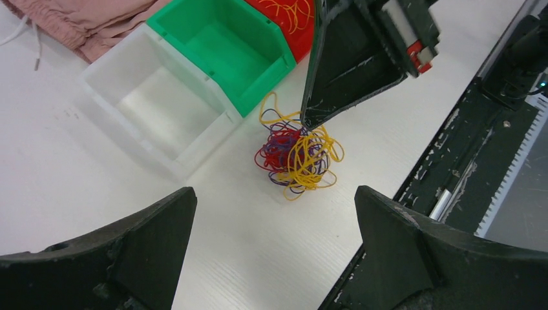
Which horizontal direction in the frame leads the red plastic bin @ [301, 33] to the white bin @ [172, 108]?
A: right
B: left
B
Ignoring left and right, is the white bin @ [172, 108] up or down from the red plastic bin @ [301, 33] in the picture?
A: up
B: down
B
